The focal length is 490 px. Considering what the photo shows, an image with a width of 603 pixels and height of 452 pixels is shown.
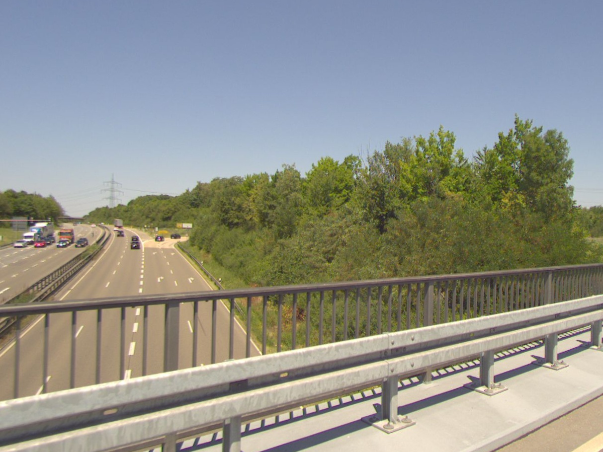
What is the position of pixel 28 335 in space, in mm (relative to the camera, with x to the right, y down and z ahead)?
(-18005, 7047, 34758)

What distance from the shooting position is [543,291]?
5888 millimetres

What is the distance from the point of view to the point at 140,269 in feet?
236

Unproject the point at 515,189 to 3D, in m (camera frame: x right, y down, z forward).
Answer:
(15.09, -2.45, 33.51)

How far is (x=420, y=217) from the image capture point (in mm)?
36471

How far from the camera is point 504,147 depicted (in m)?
39.6

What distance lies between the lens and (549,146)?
29856 mm

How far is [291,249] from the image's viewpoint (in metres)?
50.0

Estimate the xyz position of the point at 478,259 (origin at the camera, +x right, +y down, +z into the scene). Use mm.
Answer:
(9904, 1764, 26629)

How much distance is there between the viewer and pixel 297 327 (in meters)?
36.4

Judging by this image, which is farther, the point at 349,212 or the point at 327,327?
the point at 349,212

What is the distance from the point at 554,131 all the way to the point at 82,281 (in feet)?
174

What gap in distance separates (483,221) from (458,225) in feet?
8.30

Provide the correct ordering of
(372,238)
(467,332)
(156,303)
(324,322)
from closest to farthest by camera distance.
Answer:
(467,332) < (324,322) < (372,238) < (156,303)

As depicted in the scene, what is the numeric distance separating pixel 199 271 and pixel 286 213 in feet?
58.7

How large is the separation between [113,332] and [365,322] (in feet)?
57.9

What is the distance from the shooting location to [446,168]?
46.0 m

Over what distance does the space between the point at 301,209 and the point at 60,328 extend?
39.6m

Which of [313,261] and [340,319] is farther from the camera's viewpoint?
[313,261]

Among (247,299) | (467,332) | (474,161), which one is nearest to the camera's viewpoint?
(467,332)

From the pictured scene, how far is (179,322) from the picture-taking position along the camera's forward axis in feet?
129

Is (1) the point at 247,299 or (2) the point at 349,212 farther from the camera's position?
(1) the point at 247,299

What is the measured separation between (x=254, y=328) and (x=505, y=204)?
20322 millimetres
